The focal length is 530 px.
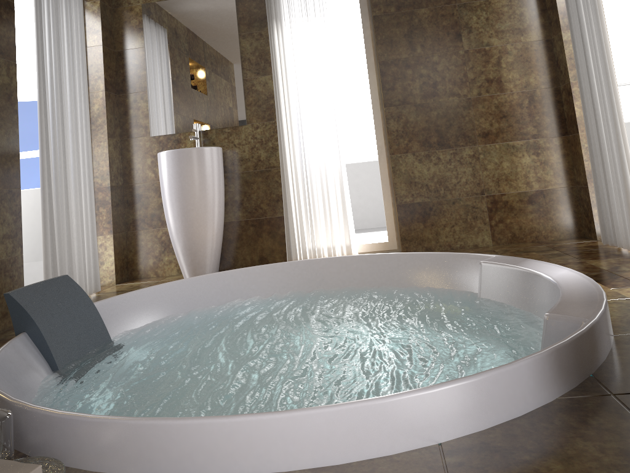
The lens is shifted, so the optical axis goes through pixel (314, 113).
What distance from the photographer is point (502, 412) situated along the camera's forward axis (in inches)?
36.5

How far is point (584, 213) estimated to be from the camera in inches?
145

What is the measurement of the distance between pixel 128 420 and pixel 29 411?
0.81 ft

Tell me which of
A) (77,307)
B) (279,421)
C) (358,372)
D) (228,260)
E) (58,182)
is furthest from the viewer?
(228,260)

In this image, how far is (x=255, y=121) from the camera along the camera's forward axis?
407cm

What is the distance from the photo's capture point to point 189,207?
11.9 ft

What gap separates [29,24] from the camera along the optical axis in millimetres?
4060

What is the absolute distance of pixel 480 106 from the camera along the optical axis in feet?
12.7

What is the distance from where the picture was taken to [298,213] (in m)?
3.90

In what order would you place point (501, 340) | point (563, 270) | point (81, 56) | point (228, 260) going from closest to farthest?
point (501, 340), point (563, 270), point (81, 56), point (228, 260)

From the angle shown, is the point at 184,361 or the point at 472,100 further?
the point at 472,100

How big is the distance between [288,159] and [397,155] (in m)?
0.81

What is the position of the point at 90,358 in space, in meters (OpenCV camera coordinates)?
(-0.73, 0.79, 1.73)

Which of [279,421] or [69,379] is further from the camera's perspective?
[69,379]

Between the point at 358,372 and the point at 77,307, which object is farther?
the point at 77,307

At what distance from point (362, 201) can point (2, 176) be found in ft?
14.2

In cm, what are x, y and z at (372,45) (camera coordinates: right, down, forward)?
(45, -54, 416)

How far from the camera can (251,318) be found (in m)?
2.06

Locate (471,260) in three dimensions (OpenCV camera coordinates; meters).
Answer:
(0.65, 0.61, 2.20)

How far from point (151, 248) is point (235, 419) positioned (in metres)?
3.42

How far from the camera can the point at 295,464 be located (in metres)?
0.84

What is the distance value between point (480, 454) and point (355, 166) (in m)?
5.68

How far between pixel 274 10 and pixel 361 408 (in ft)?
11.6
